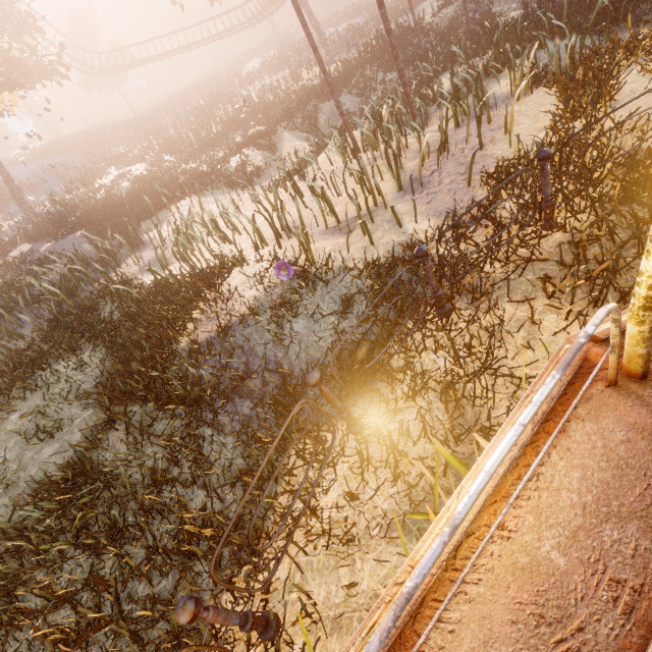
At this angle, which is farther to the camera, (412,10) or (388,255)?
(412,10)

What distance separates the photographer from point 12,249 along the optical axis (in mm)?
18922

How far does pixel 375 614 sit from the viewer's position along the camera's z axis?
146 centimetres

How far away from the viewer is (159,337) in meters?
6.51

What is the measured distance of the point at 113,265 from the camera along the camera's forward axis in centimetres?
1130

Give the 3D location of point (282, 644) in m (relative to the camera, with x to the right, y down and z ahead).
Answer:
(-0.40, 2.97, 3.04)

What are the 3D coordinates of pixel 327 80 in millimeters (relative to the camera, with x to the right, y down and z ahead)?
(43, -6852, 9117)

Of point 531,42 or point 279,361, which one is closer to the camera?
point 279,361

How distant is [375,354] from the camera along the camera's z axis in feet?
15.4

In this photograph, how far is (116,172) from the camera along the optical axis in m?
25.0

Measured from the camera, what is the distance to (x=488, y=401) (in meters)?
3.70

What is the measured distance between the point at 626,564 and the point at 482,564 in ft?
1.69

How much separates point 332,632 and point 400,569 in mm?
2189

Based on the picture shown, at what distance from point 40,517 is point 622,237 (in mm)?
8226

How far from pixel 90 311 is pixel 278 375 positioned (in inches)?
270

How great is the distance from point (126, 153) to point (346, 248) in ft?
99.7

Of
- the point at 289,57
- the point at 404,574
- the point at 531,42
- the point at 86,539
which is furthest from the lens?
the point at 289,57

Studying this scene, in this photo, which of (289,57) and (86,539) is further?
(289,57)

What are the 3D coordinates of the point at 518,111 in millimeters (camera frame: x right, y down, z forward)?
(4416, -4931, 7496)

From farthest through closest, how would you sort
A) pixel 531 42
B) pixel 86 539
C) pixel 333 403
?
pixel 531 42, pixel 86 539, pixel 333 403

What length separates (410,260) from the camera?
18.3ft

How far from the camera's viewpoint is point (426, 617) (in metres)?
1.38

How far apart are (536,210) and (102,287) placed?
35.2 ft
